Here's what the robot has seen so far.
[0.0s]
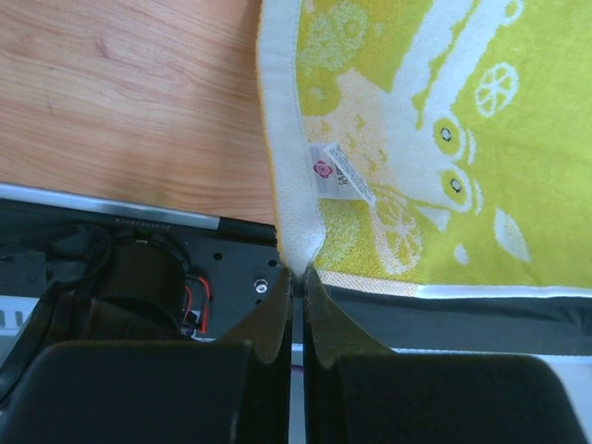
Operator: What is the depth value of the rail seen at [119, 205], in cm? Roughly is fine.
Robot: 23 centimeters
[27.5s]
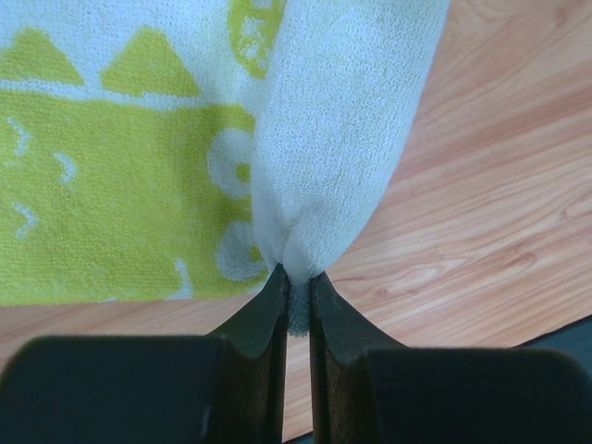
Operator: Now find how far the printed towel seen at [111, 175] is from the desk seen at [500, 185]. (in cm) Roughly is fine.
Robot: 15 centimeters
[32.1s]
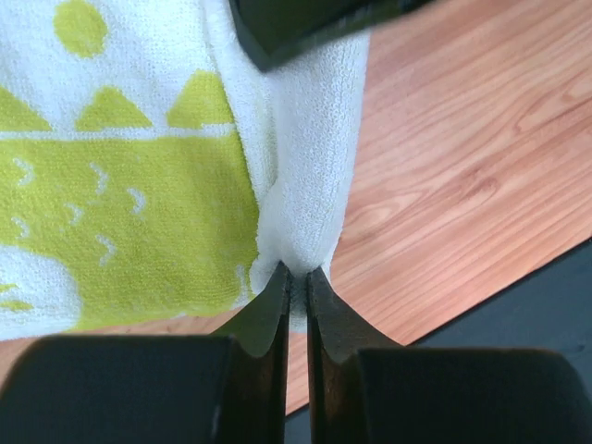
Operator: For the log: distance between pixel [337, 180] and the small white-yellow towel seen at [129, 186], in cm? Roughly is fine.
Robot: 8 centimeters
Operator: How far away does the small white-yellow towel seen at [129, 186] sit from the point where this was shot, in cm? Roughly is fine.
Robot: 13 centimeters
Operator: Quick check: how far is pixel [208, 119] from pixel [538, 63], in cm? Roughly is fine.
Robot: 14 centimeters
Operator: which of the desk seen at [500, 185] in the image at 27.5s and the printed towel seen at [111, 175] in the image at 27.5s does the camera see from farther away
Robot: the desk
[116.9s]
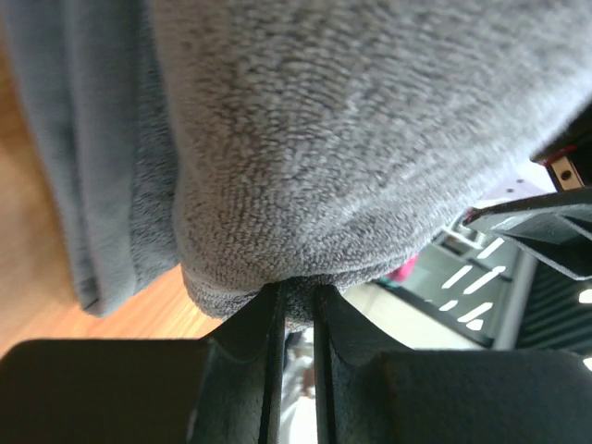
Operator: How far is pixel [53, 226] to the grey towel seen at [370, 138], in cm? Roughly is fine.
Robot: 9 centimeters
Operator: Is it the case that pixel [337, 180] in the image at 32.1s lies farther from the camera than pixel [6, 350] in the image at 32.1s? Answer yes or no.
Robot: no
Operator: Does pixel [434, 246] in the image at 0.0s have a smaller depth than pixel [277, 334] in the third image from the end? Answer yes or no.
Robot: no
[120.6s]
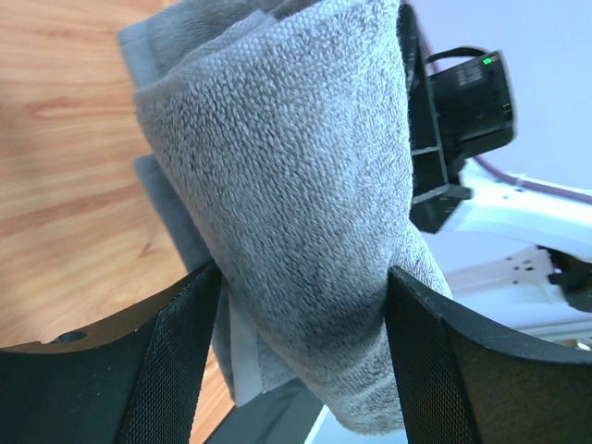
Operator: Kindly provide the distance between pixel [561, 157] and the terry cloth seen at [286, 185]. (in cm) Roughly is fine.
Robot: 74 centimeters
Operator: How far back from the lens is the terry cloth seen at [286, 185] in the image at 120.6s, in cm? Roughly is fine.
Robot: 10 centimeters
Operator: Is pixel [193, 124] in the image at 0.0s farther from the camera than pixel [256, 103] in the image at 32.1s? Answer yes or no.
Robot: yes
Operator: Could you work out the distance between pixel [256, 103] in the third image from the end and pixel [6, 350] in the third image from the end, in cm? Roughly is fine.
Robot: 15 centimeters
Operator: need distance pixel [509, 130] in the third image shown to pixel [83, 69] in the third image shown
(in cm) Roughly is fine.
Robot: 17 centimeters
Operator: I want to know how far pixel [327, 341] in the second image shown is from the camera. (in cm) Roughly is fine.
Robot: 8 centimeters
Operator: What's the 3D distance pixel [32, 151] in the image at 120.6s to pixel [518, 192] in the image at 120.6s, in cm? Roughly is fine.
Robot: 44 centimeters
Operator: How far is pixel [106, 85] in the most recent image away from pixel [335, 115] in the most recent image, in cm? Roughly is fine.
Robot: 39 centimeters
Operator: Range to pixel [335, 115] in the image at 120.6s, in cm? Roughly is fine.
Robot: 10 centimeters
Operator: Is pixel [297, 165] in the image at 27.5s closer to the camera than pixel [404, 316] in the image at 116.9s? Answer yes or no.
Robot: yes
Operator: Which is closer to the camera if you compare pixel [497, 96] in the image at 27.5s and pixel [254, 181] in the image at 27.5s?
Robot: pixel [254, 181] in the image at 27.5s
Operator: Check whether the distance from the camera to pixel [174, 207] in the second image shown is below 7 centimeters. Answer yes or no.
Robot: no
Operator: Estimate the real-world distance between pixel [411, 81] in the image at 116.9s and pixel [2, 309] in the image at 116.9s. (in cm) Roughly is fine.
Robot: 12 centimeters
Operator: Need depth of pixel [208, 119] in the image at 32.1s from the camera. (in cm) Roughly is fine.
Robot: 13 centimeters
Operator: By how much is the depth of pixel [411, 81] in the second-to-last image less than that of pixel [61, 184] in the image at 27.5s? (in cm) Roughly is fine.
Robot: 4 centimeters
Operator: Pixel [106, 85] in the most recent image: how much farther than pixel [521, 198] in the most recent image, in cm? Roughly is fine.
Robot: 6 centimeters
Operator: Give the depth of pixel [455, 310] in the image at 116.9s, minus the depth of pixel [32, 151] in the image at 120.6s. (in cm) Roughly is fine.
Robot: 369 centimeters
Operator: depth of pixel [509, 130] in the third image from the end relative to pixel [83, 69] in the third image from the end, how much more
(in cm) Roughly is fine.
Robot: 4 centimeters
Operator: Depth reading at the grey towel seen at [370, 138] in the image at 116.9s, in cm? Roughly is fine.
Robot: 9 centimeters
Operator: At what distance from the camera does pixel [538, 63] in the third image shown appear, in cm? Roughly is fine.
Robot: 15 centimeters
